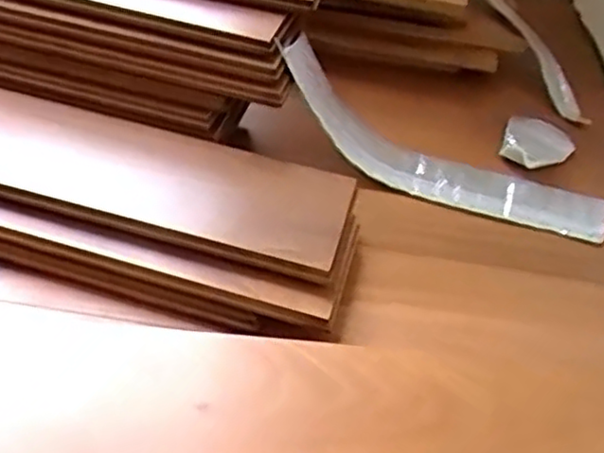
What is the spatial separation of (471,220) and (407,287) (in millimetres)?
127

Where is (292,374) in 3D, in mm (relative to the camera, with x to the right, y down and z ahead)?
(-7, 108, 513)

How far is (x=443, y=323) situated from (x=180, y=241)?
232mm

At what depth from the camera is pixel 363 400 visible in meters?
0.507

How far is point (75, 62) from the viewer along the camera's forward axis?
0.691m

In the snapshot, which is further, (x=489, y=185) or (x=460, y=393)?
(x=489, y=185)

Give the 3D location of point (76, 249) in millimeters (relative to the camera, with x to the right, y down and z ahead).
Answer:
(-190, 19, 589)

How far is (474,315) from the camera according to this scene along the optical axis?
0.606m

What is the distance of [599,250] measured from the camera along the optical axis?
0.685m

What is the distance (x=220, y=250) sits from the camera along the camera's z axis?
22.98 inches

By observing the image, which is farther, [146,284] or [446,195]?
[446,195]

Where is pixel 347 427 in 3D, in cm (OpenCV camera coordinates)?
(3.2, 14.0, 49.0)

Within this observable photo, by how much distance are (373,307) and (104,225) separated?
24.0cm

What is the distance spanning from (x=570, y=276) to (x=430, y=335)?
0.539 feet

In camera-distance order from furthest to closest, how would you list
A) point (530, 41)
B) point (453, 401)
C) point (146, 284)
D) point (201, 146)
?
point (530, 41)
point (201, 146)
point (146, 284)
point (453, 401)

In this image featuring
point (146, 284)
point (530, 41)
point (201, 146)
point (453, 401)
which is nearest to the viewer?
point (453, 401)

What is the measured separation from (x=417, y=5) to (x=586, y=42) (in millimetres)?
259

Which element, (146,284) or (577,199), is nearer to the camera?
(146,284)

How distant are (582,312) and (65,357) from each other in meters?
0.431

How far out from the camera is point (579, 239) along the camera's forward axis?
0.693 meters

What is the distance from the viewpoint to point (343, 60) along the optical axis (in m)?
0.948

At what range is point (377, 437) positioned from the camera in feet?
1.594

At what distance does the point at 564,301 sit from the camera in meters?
0.624
